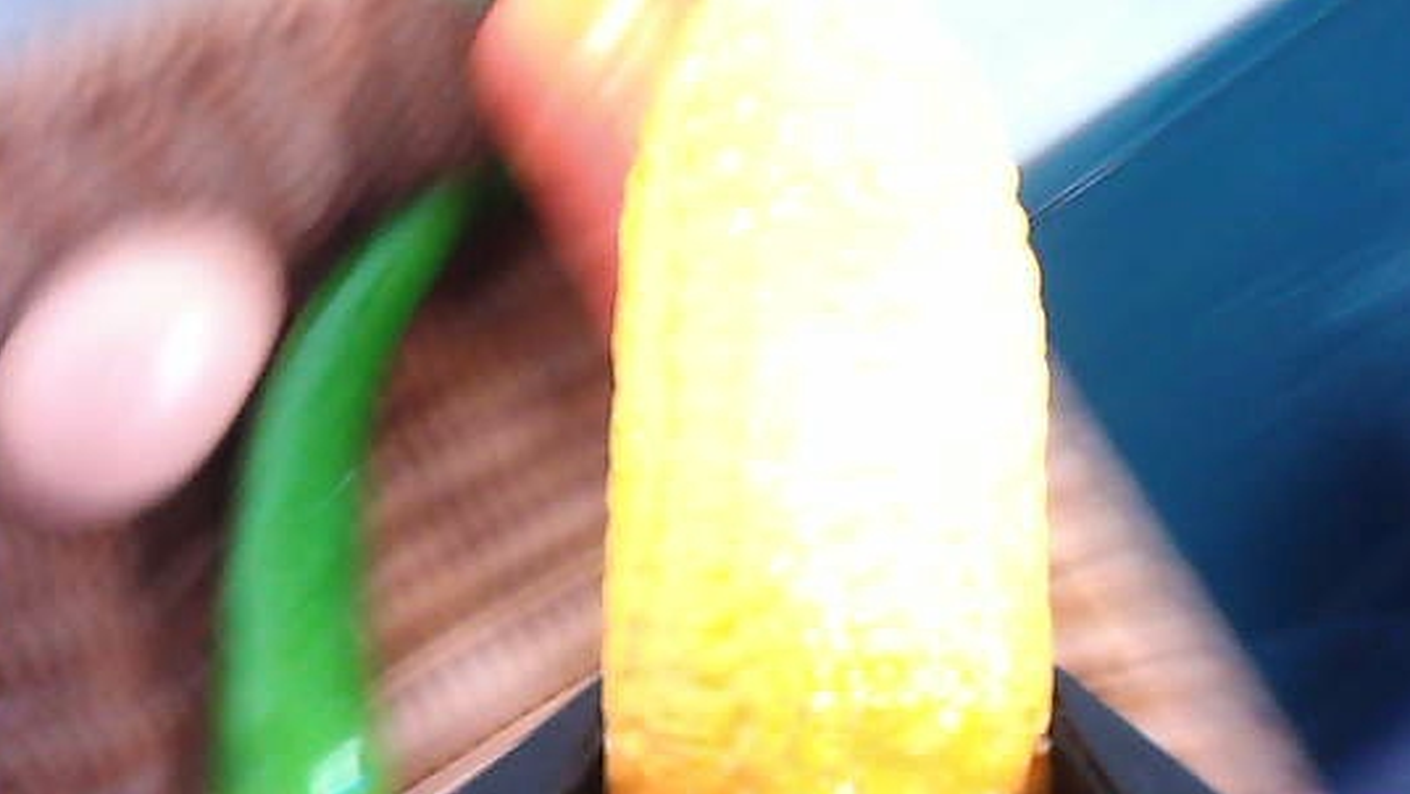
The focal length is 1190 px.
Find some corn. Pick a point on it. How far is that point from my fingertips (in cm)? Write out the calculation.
Where the fingertips would meet: at (842, 706), depth ≈ 12.3 cm
Corn: at (829, 524), depth ≈ 9.1 cm
Ahead = object depth - fingertip depth = 9.1 - 12.3 = -3.2 cm
Right of the fingertips ≈ -0.1 cm
Down from the fingertips ≈ -2.2 cm
Total distance = sqrt(ahead^2 + right^2 + down^2) = sqrt((-3.2)^2 + (-0.1)^2 + (-2.2)^2) = 3.9 cm
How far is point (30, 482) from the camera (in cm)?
23.3
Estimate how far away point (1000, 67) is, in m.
0.328
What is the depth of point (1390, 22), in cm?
34.6
